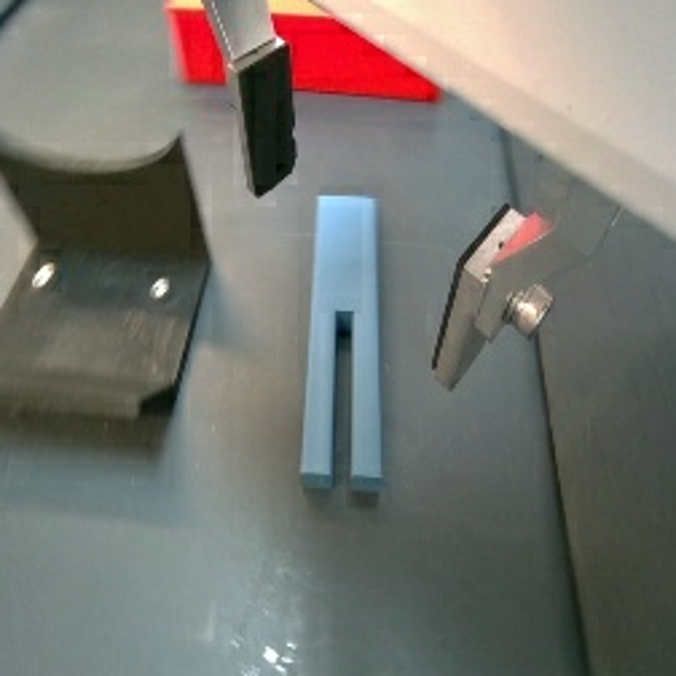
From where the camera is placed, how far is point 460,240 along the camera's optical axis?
29.1 cm

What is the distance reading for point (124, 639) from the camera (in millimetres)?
182

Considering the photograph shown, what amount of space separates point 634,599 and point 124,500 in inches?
9.11

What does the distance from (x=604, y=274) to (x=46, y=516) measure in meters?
0.305

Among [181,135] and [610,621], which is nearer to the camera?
[610,621]

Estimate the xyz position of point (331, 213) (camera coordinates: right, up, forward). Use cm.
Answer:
(-0.4, 6.2, 27.9)

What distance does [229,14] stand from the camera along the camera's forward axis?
0.117 m

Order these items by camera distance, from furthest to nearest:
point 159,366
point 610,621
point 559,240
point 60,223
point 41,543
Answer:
point 60,223 > point 159,366 > point 41,543 > point 610,621 > point 559,240

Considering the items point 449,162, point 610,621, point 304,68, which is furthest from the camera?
point 304,68

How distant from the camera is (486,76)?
0.231 ft

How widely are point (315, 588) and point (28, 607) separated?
13.0cm

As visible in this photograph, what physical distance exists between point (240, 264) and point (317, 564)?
15.4 centimetres

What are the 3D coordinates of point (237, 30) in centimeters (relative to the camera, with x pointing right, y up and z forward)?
(-2.9, 6.6, 11.8)

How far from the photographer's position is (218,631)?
0.184 meters

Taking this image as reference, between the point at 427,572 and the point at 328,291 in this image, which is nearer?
the point at 427,572

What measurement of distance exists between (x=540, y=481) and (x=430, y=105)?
0.837ft

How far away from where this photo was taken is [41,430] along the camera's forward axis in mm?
225

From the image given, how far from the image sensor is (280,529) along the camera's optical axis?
0.204 meters

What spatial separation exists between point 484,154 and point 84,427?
314 mm

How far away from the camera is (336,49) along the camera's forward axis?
0.345 metres

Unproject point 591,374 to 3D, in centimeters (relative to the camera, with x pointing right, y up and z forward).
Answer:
(13.0, -1.4, 21.4)

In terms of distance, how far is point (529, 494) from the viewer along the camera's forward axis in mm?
213

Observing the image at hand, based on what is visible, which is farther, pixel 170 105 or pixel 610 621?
pixel 170 105
